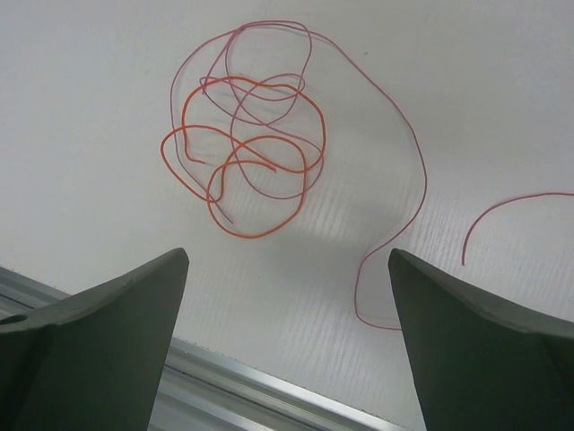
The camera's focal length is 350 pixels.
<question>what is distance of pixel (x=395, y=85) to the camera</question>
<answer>~25.7 cm</answer>
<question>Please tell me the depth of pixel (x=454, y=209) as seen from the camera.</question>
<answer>~24.8 cm</answer>
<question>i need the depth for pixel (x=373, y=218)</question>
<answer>~26.0 cm</answer>
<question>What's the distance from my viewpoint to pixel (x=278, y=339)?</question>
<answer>~27.5 cm</answer>
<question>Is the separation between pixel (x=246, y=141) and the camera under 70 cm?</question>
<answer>Yes</answer>
